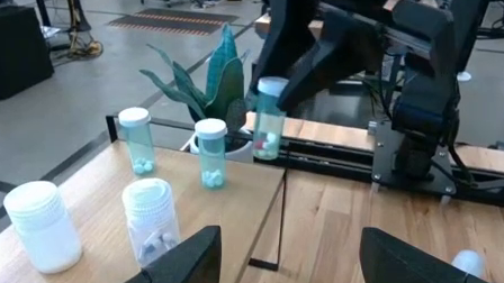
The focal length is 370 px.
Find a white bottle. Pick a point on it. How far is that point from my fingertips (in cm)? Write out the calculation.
Where the fingertips would meet: at (298, 245), depth ≈ 11.0 cm
White bottle: at (33, 202), depth ≈ 23.3 cm
Ahead = object depth − fingertip depth = 23.3 − 11.0 = 12.3 cm
Right of the fingertips ≈ -15.9 cm
Down from the fingertips ≈ -0.5 cm
Straight-line distance = √(ahead² + right² + down²) = √(12.3² + (-15.9)² + (-0.5)²) = 20.1 cm
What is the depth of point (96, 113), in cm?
269.3
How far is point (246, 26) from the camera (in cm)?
447.6
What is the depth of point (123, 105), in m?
2.805
